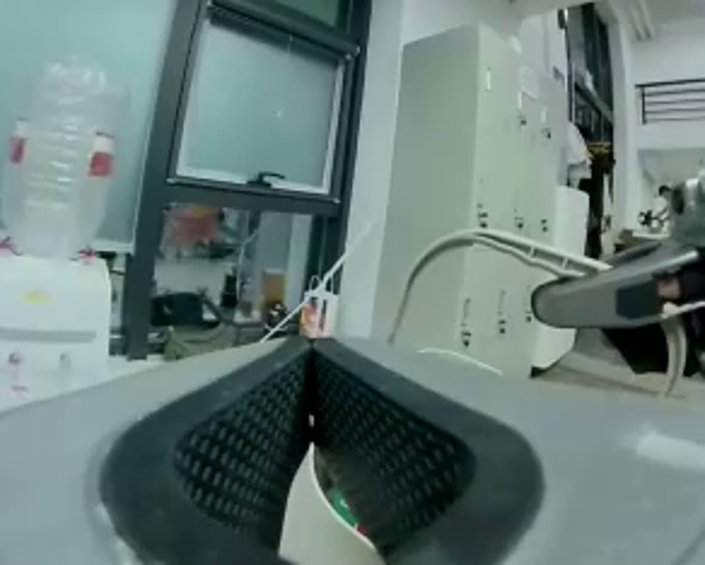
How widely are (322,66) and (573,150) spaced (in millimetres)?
1965

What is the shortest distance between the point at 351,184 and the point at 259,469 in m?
1.788

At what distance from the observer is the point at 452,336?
1.433m

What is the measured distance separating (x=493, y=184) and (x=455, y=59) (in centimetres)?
54.5

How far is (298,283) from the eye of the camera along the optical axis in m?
2.055

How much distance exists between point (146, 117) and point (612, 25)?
26.506ft

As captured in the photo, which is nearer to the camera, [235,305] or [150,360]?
[150,360]

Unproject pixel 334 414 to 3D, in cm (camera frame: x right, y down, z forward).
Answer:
(-0.4, 3.6, 10.2)

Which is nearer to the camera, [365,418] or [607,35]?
[365,418]

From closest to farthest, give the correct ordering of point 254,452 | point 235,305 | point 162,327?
point 254,452, point 162,327, point 235,305

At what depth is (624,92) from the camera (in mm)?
5273

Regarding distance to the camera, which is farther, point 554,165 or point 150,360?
point 554,165

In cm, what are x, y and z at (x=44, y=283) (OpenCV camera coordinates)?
(-62.8, 4.5, 62.6)

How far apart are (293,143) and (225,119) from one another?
14.37 inches

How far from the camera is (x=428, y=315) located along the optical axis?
150.7 cm

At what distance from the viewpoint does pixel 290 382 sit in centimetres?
10.0

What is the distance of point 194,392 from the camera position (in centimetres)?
7.8

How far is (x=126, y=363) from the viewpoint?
128.3 centimetres

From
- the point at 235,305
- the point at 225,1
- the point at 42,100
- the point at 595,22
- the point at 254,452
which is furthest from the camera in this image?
the point at 595,22

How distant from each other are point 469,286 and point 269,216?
1017 millimetres

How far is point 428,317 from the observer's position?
150.8 cm

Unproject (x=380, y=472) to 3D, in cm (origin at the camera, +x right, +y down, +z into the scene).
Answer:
(0.7, 4.4, 8.6)

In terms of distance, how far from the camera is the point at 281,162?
1.614m
